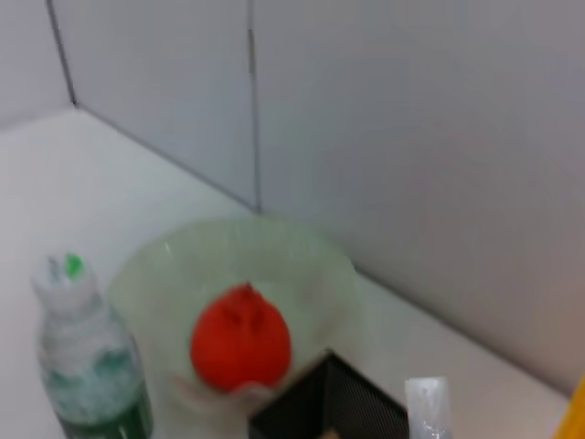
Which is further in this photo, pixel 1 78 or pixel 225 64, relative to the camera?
pixel 1 78

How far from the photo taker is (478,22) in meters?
0.38

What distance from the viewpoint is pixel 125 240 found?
2.017 feet

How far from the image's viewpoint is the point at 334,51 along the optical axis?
477 mm

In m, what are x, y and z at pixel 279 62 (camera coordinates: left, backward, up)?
(0.018, -0.528, 0.150)

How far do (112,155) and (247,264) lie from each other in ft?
1.02

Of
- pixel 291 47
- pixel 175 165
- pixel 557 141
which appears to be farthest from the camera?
pixel 175 165

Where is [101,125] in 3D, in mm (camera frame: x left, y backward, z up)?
(290, -822, 140)

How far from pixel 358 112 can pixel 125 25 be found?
0.35 m

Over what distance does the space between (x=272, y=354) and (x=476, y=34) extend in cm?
28.2

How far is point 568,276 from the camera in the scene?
42.4 centimetres

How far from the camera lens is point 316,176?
564 mm

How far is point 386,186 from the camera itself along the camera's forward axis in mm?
506

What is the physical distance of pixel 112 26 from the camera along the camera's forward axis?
69.6cm

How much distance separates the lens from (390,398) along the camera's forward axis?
12.99 inches

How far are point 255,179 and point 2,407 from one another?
33.2 centimetres

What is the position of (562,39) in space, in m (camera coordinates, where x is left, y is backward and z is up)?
(-0.166, -0.351, 0.114)

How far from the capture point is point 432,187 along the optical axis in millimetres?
471

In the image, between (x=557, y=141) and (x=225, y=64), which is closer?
(x=557, y=141)

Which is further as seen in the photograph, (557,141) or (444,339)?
(444,339)

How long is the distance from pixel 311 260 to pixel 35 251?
0.30 metres

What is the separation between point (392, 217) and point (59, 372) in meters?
0.31

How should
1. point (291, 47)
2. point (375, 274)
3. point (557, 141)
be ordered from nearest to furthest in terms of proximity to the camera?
point (557, 141)
point (291, 47)
point (375, 274)
